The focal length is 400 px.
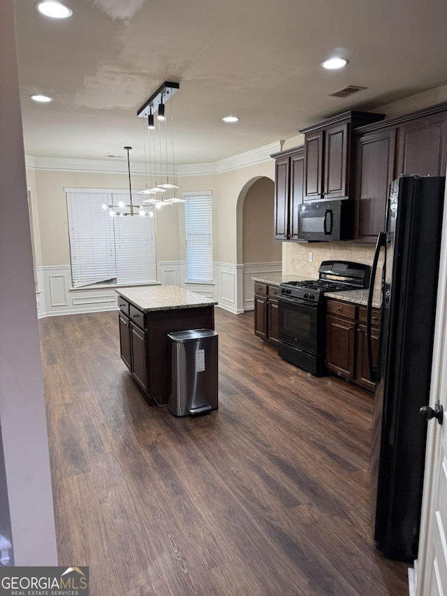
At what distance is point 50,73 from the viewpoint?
3.15 m

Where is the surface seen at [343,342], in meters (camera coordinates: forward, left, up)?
(3.97, -1.18, -0.44)

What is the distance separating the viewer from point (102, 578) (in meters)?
1.84

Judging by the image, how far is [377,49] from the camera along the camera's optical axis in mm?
2746

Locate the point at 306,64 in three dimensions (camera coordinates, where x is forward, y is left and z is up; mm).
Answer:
(2990, -618, 1728)

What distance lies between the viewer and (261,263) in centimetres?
757

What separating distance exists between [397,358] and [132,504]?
5.57 ft

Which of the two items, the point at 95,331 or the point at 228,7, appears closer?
the point at 228,7

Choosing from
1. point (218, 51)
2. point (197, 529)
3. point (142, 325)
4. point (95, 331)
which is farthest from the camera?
point (95, 331)

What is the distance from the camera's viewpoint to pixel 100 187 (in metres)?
7.55

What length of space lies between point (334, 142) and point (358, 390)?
8.42 feet

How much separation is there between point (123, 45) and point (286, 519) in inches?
122

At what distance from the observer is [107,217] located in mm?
7660

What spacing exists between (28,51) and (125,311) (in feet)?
7.73

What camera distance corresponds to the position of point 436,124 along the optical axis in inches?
127

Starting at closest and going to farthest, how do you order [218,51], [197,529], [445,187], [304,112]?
1. [445,187]
2. [197,529]
3. [218,51]
4. [304,112]

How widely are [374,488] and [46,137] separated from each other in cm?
557

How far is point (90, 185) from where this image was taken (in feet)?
24.5

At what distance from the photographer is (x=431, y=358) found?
175 cm

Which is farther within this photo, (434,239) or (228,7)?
(228,7)

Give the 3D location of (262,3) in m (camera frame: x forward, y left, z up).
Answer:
(2.16, -0.21, 1.58)

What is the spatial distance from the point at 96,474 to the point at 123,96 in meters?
3.20

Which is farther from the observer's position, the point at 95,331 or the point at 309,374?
the point at 95,331
